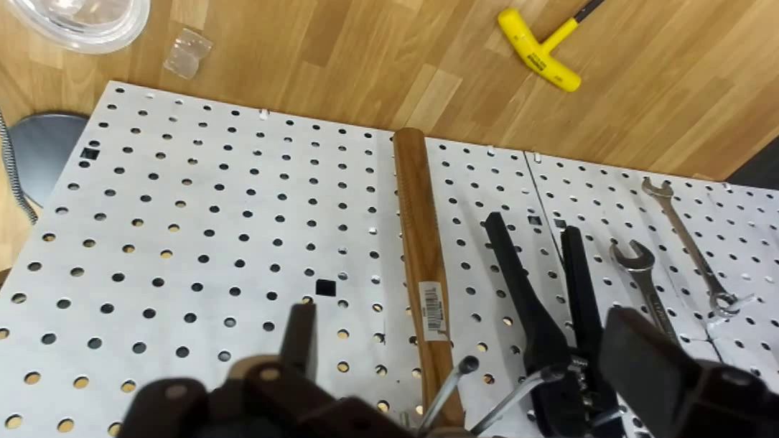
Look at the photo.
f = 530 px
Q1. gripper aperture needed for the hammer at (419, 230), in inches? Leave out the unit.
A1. 1.1

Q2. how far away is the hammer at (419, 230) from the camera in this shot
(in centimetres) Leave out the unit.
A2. 39.5

